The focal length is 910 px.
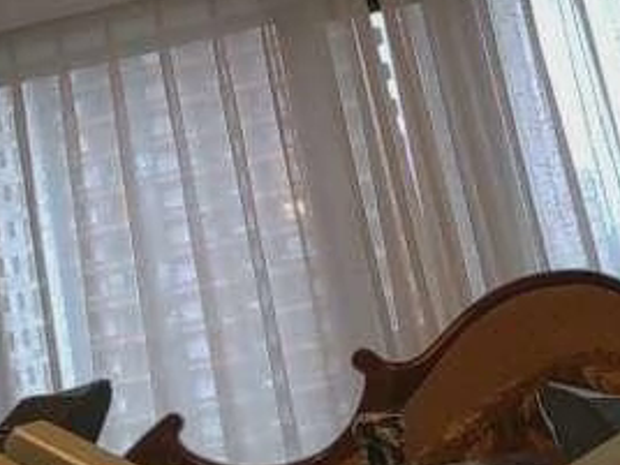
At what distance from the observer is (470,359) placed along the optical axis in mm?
2387

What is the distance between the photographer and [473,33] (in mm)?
3177

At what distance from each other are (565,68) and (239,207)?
1.228m

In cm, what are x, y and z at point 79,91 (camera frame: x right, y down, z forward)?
(-84.1, -51.9, 326.8)

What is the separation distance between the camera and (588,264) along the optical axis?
3030 mm

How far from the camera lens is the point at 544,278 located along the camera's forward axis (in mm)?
2421

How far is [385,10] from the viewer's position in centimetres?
321.5

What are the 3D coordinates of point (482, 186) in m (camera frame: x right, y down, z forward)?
(0.591, -0.162, 3.118)

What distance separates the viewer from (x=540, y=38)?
3.148 meters

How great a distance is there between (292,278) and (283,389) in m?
0.375

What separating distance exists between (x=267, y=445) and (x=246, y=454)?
0.248 feet

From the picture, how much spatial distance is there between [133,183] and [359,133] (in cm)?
82.4

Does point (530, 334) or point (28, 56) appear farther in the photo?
point (28, 56)

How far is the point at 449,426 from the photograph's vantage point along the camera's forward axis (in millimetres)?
2239

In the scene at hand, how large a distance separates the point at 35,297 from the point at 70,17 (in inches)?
40.96

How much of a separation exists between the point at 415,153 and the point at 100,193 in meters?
1.122

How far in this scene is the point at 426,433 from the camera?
2353 millimetres

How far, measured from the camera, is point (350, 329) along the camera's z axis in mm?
3081

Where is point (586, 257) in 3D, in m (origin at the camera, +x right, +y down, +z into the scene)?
(0.919, 0.082, 3.040)
